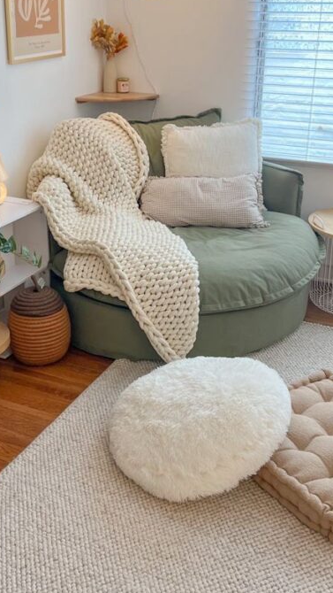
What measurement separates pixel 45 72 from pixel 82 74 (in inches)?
16.1

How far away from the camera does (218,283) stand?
2.69 meters

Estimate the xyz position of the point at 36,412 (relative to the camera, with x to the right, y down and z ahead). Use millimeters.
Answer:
(-484, 431, 2550)

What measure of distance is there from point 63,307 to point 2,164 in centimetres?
65

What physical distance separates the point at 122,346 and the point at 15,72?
1.31 m

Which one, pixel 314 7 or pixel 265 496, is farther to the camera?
pixel 314 7

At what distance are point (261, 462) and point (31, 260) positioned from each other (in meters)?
1.21

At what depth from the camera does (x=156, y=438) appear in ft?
6.88

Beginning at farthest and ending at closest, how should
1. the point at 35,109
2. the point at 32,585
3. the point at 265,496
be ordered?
the point at 35,109
the point at 265,496
the point at 32,585

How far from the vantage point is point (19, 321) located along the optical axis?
277cm

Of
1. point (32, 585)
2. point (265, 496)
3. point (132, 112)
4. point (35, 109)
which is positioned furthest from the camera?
point (132, 112)

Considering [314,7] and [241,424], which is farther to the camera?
[314,7]

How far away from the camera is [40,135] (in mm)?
3237

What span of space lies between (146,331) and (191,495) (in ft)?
2.43

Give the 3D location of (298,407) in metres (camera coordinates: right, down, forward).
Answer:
(0.44, 0.37, 2.34)

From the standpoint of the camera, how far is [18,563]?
1898mm

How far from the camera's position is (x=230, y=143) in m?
3.35

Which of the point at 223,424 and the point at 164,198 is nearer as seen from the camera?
the point at 223,424

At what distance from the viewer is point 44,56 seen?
314cm

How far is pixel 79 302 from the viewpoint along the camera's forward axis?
9.40 ft

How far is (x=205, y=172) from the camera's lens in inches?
130

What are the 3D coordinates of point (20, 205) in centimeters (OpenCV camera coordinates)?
(-61, -38, 281)

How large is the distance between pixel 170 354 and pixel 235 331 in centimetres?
31
